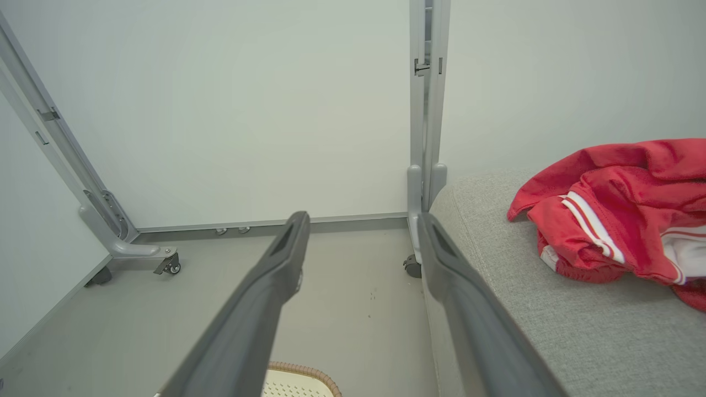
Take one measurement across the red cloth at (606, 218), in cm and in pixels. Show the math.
Physical span ≈ 12.8 cm
Endpoints: (606, 145), (606, 282)
Span in the image = 282 − 145 = 137 px
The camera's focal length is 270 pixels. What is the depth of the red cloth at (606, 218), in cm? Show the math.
Distance = focal length × physical span / span in the image = 270 × 12.8 / 137 = 25.2 cm
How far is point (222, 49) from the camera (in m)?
0.621
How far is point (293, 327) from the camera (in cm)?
63.7
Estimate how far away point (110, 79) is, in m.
0.665
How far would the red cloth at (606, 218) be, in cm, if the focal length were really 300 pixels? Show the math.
Distance = focal length × physical span / span in the image = 300 × 12.8 / 137 = 28.0 cm
